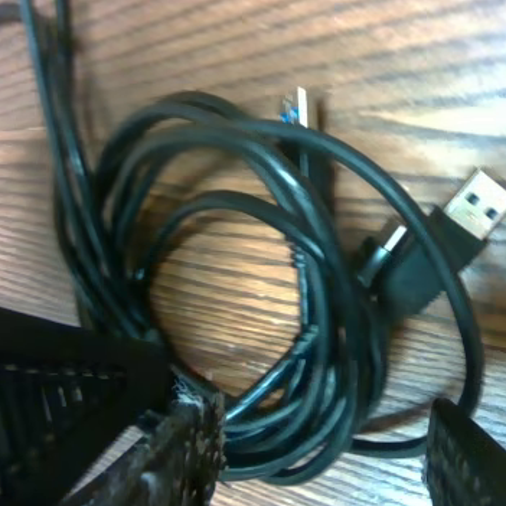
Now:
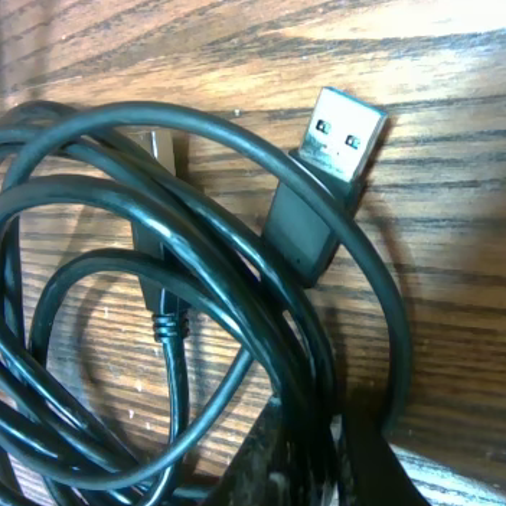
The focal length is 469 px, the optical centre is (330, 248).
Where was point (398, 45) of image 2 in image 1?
[470, 138]
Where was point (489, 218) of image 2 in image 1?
out of view
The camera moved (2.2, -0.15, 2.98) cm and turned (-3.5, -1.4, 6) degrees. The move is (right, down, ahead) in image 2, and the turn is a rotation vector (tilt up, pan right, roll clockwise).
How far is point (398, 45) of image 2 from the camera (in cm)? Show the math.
Match in image 1: (470, 138)
Lens distortion: small
With the camera's turn undone = (470, 138) rotated by (3.5, 1.4, -6) degrees = (471, 91)
Disparity in x = 471 − 398 = 73 px
Pixels from centre = 471 − 330 = 141 px
Depth = (focal length × move right − pixels from centre × move ahead) / disparity = (469 × 2.2 − 141 × 2.98) / 73 = (1031.8 − 420.18) / 73 = 611.62 / 73 = 8.4 cm
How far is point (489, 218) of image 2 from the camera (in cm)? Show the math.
Match in image 1: out of view, so can't triangulate
Depth by eye ≈ 8.1 cm
